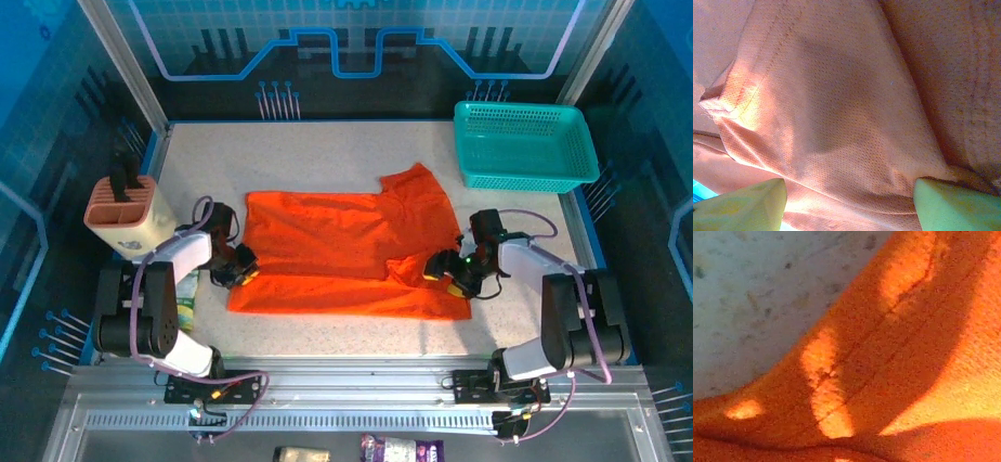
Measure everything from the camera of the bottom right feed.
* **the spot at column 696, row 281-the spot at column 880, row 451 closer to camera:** spot at column 696, row 281
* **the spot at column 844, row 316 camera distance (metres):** 0.071
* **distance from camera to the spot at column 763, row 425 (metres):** 0.076
